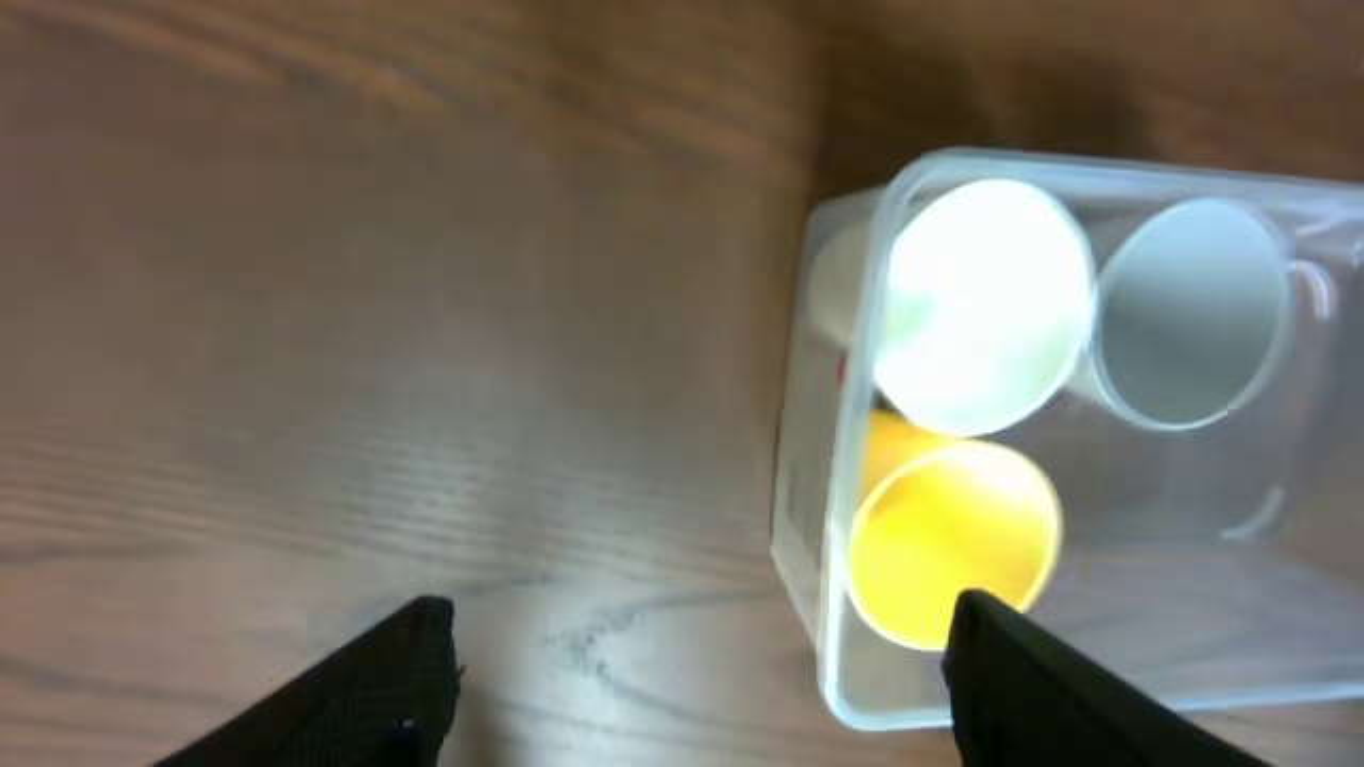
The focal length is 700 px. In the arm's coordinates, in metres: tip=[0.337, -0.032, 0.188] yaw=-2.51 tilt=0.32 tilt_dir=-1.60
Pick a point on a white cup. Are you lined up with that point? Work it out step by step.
White cup: pixel (1196, 327)
Going straight down, the gripper lands at: (587, 371)
Gap right in the image ≈ 0.198 m
Gap up in the image ≈ 0.026 m
Image right, in the arm's axes = (cos(yaw), sin(yaw)) = (cos(-2.51), sin(-2.51)) = (-0.807, -0.590)
Image up, in the arm's axes = (-sin(yaw), cos(yaw)) = (0.590, -0.807)
Move = gap right * image right + gap up * image up = 0.198 * (-0.807, -0.590) + 0.026 * (0.590, -0.807) = (-0.144, -0.138) m
Target = tip + move = (0.337, -0.032) + (-0.144, -0.138) = (0.193, -0.170) m
Distance to move = sqrt((-0.144)^2 + (-0.138)^2) = 0.199 m
Lined up (within 0.02 m)? 0.199 >= 0.02, so no
